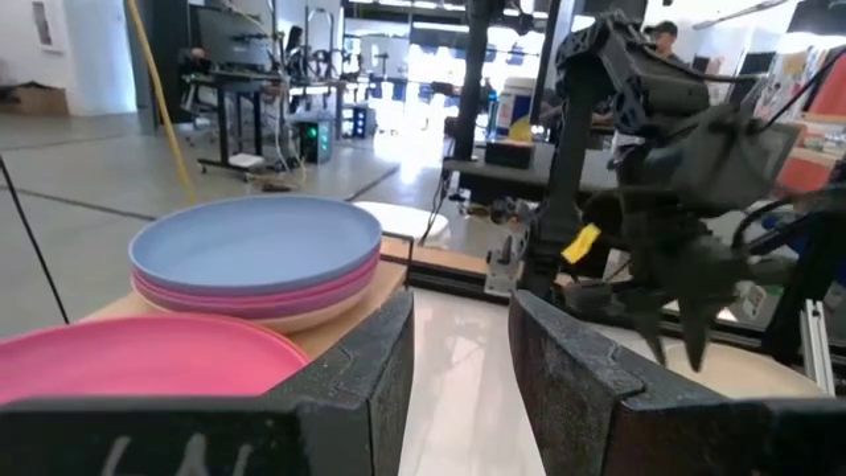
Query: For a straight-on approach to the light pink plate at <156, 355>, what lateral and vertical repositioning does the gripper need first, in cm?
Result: left by 18.3, then down by 10.4
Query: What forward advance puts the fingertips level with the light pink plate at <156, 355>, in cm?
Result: 13.3
